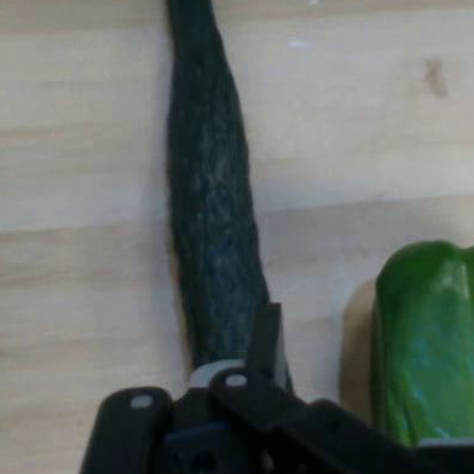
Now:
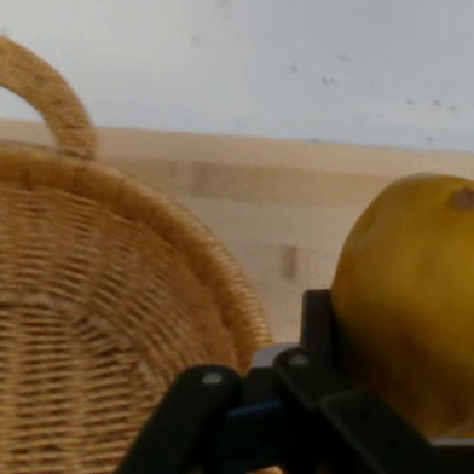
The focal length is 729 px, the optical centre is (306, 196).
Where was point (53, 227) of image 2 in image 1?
out of view
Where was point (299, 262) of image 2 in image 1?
out of view
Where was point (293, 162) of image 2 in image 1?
out of view
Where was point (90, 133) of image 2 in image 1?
out of view
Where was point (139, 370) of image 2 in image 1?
out of view
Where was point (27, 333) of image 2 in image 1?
out of view
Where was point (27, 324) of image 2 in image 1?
out of view
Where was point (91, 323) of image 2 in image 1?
out of view
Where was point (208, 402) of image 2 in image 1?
on the gripper
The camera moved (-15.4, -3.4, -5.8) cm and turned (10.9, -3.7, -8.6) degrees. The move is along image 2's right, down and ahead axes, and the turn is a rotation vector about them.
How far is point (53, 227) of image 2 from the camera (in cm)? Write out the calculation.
Same point in image 1: out of view, so can't triangulate
Depth by eye ≈ 34.9 cm
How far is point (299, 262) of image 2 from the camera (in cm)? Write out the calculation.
Same point in image 1: out of view, so can't triangulate
Depth by eye ≈ 39.2 cm
